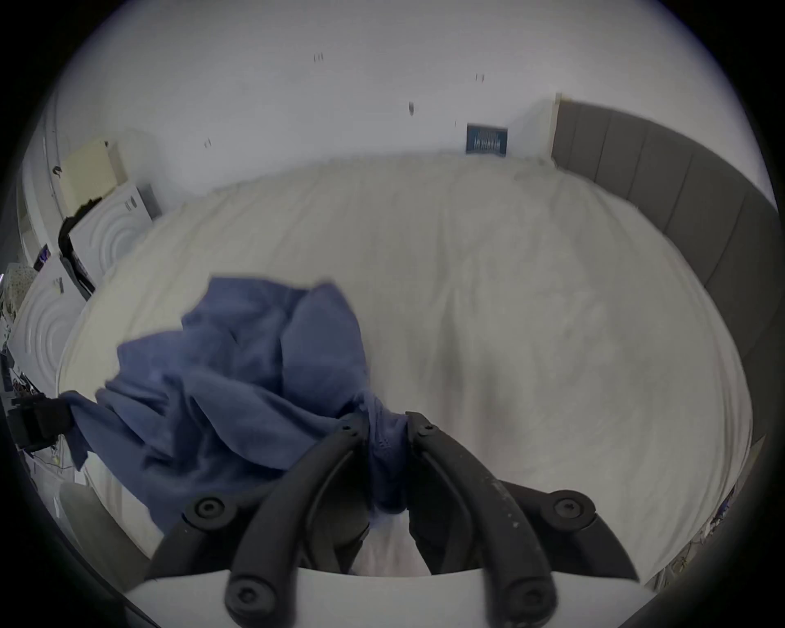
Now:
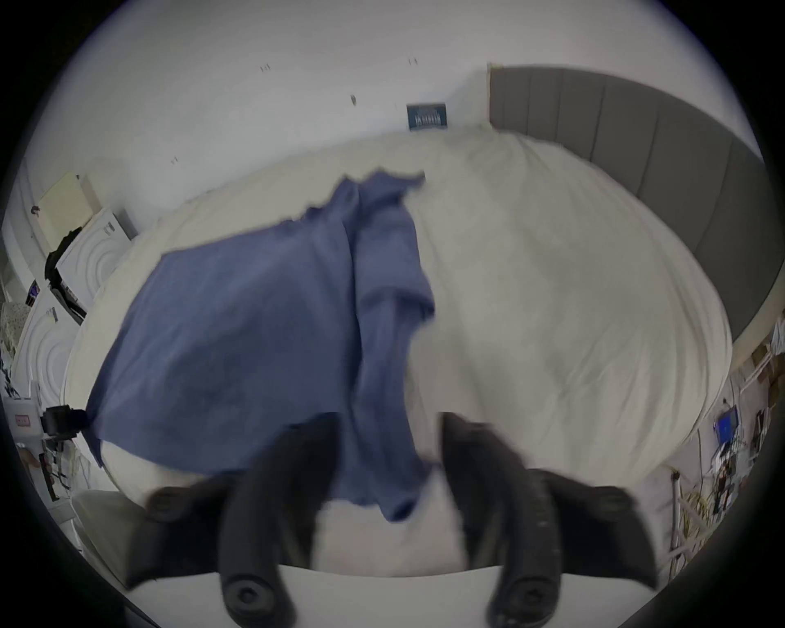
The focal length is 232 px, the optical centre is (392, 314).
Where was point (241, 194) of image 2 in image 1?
[276, 197]
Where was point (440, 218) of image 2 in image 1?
[542, 303]
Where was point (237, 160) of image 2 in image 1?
[275, 155]
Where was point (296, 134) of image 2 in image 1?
[343, 136]
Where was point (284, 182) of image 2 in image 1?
[330, 194]
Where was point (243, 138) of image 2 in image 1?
[285, 132]
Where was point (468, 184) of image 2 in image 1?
[561, 249]
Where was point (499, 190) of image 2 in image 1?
[593, 266]
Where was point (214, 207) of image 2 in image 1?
[242, 206]
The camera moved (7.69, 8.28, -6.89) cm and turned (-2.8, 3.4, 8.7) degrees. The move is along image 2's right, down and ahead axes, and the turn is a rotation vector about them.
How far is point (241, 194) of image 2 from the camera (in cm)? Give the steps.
Match in image 1: (276, 197)
Lens distortion: too large to triangulate
Depth by eye ≈ 52.1 cm
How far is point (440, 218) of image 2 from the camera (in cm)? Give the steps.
Match in image 1: (542, 303)
Lens distortion: too large to triangulate
Depth by eye ≈ 29.1 cm
